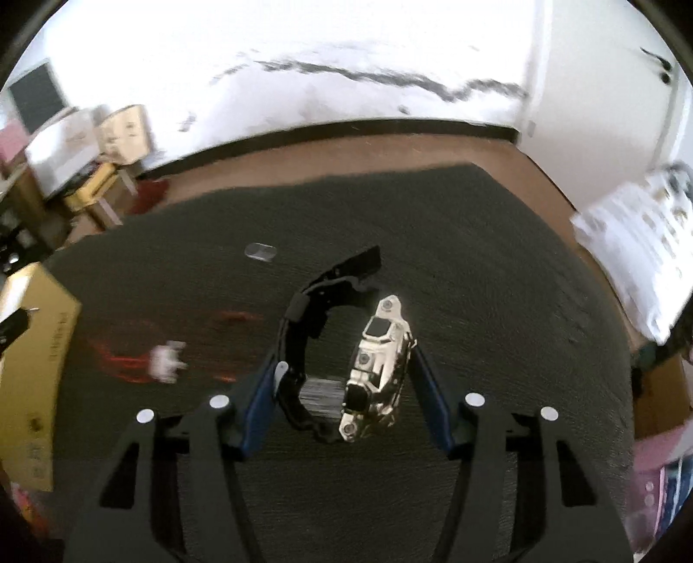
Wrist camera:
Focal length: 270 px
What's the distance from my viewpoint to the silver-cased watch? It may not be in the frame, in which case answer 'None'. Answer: The depth is 8.0 centimeters.
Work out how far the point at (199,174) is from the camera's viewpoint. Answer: That's 129.6 centimeters.
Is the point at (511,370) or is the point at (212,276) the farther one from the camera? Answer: The farther one is the point at (212,276).
